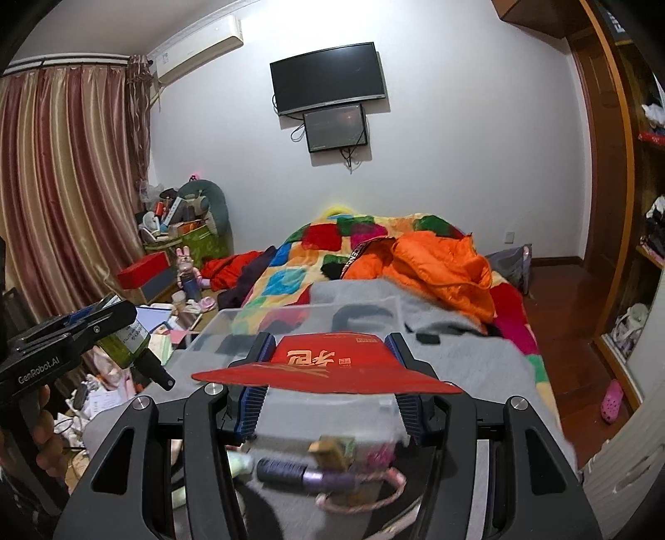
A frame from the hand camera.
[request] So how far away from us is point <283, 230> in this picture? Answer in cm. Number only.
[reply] 195.1
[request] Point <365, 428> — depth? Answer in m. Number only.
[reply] 0.213
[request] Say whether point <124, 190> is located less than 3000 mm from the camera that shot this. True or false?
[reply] true
